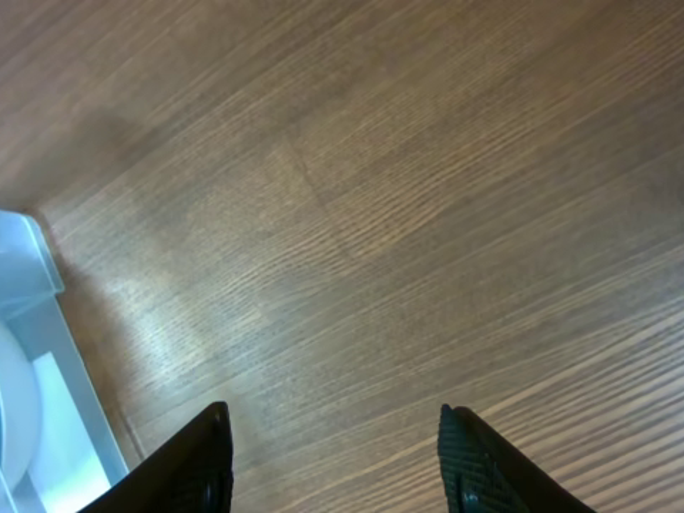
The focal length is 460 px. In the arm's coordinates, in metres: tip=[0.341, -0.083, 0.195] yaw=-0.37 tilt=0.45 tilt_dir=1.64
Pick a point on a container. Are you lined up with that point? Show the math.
Container: at (7, 448)
Spot straight below the gripper: (413, 301)
Error right in the picture ≈ -0.261 m
Error up in the picture ≈ -0.099 m
Picture right, in the arm's axes = (cos(yaw), sin(yaw)) = (cos(-0.37), sin(-0.37)) = (0.932, -0.362)
Picture up, in the arm's axes = (-sin(yaw), cos(yaw)) = (0.362, 0.932)
Move = error right × picture right + error up × picture up = -0.261 × (0.932, -0.362) + (-0.099) × (0.362, 0.932) = (-0.279, 0.002) m
Target = tip + move = (0.341, -0.083) + (-0.279, 0.002) = (0.062, -0.081) m
Length of the move = √((-0.279)² + 0.002²) = 0.279 m
Lined up (within 0.02 m)? 0.279 ≥ 0.02, so no
